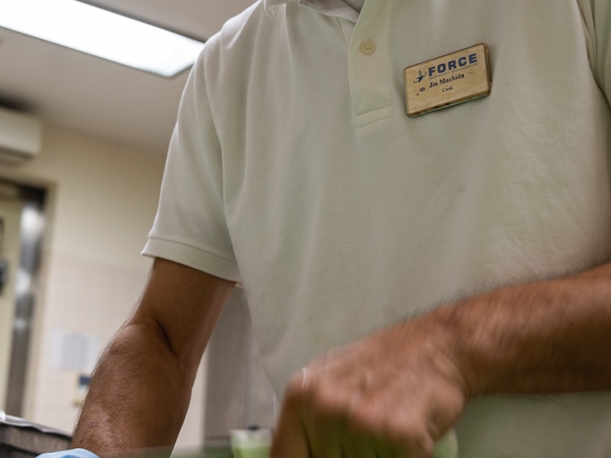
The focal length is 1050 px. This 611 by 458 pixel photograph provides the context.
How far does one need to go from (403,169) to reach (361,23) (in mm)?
204

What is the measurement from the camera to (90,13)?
4.12 metres

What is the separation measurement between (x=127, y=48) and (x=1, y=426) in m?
3.01

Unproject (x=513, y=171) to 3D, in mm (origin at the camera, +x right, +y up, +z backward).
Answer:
(222, 64, -1187)

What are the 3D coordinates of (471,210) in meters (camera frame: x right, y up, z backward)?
(0.18, 0.02, -1.21)

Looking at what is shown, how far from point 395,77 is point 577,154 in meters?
0.25

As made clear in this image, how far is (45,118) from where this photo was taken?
5303 millimetres

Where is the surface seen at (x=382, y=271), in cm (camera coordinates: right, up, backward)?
(9, -5, -129)

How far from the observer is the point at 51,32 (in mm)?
4295

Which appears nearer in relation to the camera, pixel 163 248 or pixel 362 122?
pixel 362 122

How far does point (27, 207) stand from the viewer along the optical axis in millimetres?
5467

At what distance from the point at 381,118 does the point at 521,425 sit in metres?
0.39

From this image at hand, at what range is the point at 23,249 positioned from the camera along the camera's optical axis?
17.8ft

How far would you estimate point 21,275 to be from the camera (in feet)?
17.7

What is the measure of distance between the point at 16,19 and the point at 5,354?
1902 millimetres

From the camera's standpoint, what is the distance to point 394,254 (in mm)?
1282

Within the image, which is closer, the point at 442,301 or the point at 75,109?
the point at 442,301

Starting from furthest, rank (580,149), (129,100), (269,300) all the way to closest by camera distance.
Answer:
1. (129,100)
2. (269,300)
3. (580,149)

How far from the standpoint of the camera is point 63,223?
541 centimetres

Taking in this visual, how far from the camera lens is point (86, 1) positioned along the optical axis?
4.01m

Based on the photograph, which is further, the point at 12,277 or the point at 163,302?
the point at 12,277

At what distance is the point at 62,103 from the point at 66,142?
0.41 m

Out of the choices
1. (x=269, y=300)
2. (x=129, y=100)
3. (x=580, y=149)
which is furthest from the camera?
(x=129, y=100)
